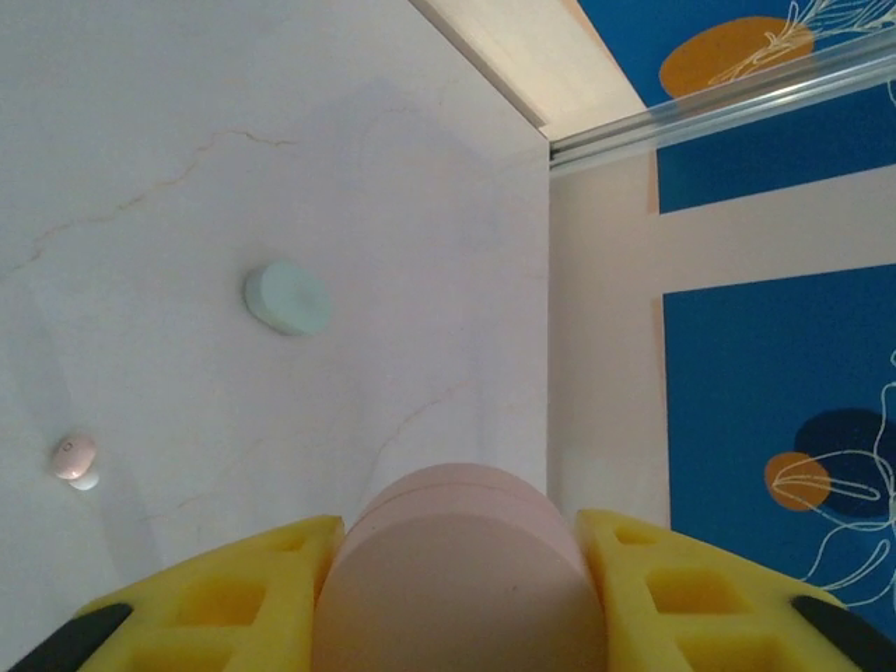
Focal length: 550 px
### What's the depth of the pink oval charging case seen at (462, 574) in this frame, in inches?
About 2.9 inches.

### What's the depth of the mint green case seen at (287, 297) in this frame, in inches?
About 14.5 inches.

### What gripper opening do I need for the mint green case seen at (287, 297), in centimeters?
About 6.2 centimeters.

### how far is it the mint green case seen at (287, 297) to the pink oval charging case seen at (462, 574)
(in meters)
About 0.319 meters.

